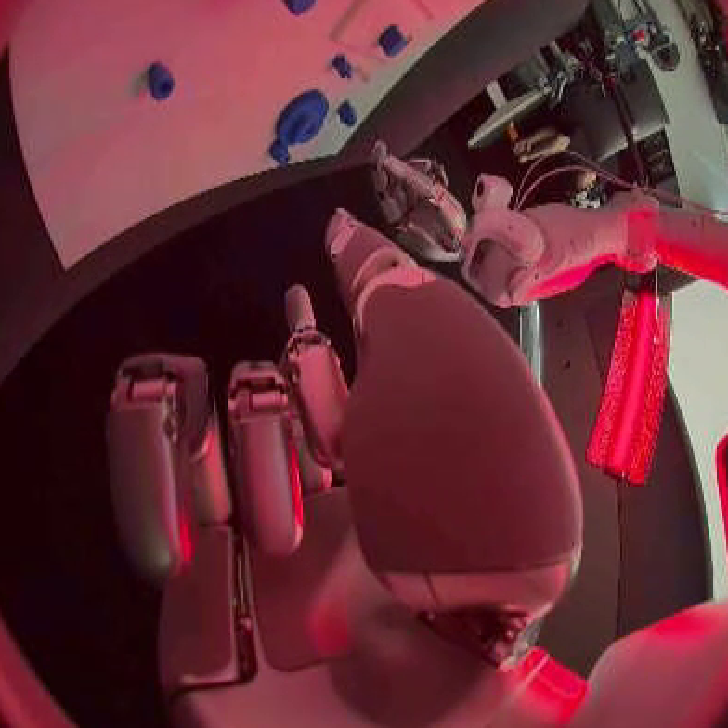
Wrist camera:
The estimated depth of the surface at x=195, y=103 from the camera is 11.1 cm.
